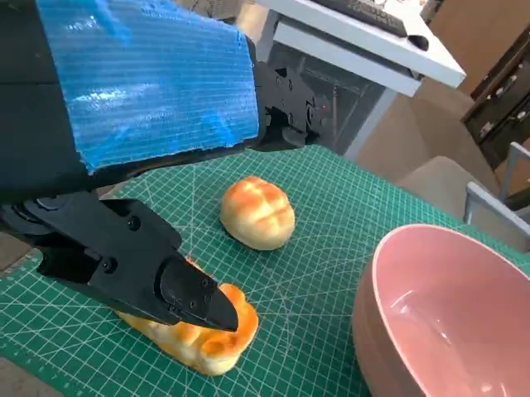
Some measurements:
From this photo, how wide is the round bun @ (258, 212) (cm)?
7.9 cm wide.
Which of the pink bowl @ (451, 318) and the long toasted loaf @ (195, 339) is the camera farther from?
The pink bowl.
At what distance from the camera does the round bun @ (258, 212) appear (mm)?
Looks like 306 mm.
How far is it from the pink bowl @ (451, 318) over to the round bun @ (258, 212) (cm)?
About 22.3 cm apart.
